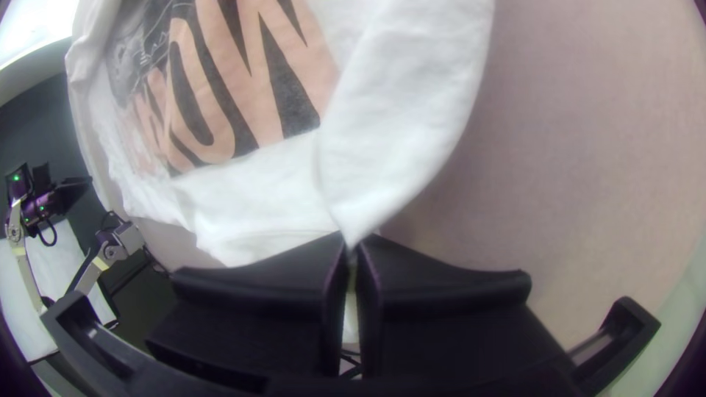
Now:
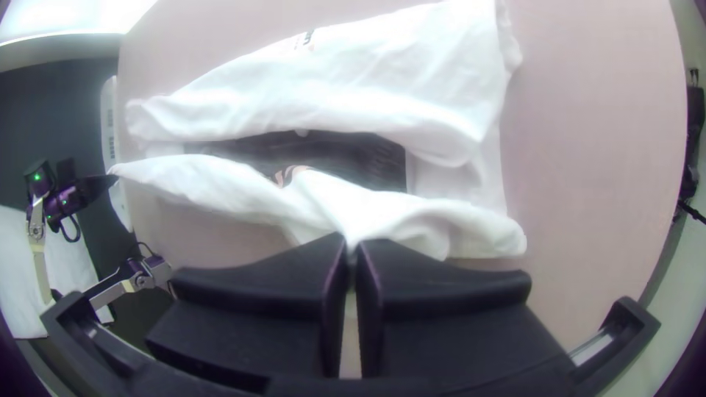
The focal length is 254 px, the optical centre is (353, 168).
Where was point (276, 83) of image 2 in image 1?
out of view
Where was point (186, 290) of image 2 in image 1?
on the gripper
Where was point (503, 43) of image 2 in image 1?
out of view
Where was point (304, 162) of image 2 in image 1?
out of view
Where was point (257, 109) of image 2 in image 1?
out of view
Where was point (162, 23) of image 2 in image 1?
out of view
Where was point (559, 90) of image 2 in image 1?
out of view
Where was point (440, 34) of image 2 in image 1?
out of view
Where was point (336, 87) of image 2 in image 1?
out of view
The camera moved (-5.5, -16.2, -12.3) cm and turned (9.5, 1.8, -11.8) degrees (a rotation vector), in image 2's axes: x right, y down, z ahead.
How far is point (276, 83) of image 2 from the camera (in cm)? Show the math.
Match in image 1: out of view, so can't triangulate
Depth by eye ~ 19.7 cm
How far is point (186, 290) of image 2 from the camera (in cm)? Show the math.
Match in image 1: it moves with the camera, so can't triangulate
Depth by eye ~ 3.6 cm
